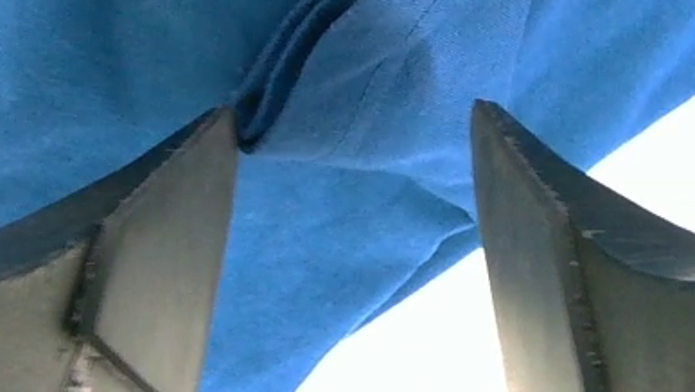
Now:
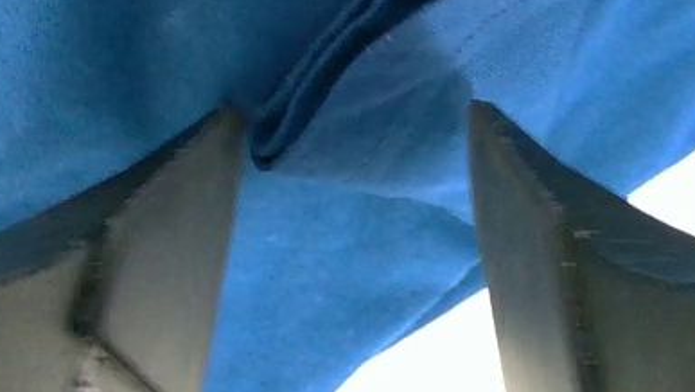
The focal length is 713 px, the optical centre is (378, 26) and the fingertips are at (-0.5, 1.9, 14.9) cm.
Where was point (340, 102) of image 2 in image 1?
[312, 80]
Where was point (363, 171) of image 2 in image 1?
[338, 148]
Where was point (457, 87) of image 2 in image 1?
[418, 61]
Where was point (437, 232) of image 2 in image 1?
[408, 206]
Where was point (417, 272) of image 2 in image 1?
[391, 246]
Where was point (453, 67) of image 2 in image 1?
[413, 42]
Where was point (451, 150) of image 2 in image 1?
[420, 124]
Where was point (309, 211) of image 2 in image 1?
[285, 189]
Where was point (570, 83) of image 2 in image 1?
[528, 60]
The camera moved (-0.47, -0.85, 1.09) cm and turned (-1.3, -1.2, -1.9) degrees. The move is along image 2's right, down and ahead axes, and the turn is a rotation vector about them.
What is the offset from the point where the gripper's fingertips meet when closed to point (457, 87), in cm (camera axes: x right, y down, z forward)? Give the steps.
In image 1: (418, 61)
Lens distortion: small
Without the rotation = (418, 61) rotated by (1.3, 1.2, 1.9) degrees = (432, 46)
Disparity in y = 46 - 87 = -41 px
Pixels from centre = 46 - 26 = 20 px
Depth = (focal length · move down - pixels from centre · move ahead) / disparity = (713 · (-0.85) - 20 · 1.09) / (-41) = (-606.05 - 21.8) / (-41) = -627.85 / (-41) = 15.3 cm
Right of the camera = (x - centre x) · depth / focal length = (457 - 378) · 15.3 / 713 = 1.7 cm
Down from the camera = (y - centre y) · depth / focal length = (87 - 26) · 15.3 / 713 = 1.3 cm
From the fingertips = (right, down, depth) - fingertips = (1.7, 1.3, 15.3) - (-0.5, 1.9, 14.9) = (2.2, -0.6, 0.4) cm
Would the fingertips close on that exact spot? maybe
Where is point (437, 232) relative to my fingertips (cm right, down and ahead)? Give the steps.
In image 1: (408, 206)
Lens distortion: small
Without the rotation = (408, 206) rotated by (1.3, 1.2, 1.9) degrees = (417, 190)
Disparity in y = 190 - 232 = -42 px
Pixels from centre = 190 - 26 = 164 px
Depth = (focal length · move down - pixels from centre · move ahead) / disparity = (713 · (-0.85) - 164 · 1.09) / (-42) = (-606.05 - 178.76) / (-42) = -784.81 / (-42) = 18.7 cm
Right of the camera = (x - centre x) · depth / focal length = (437 - 378) · 18.7 / 713 = 1.5 cm
Down from the camera = (y - centre y) · depth / focal length = (232 - 26) · 18.7 / 713 = 5.4 cm
From the fingertips = (right, down, depth) - fingertips = (1.5, 5.4, 18.7) - (-0.5, 1.9, 14.9) = (2.0, 3.5, 3.8) cm
Would the fingertips close on that exact spot? no
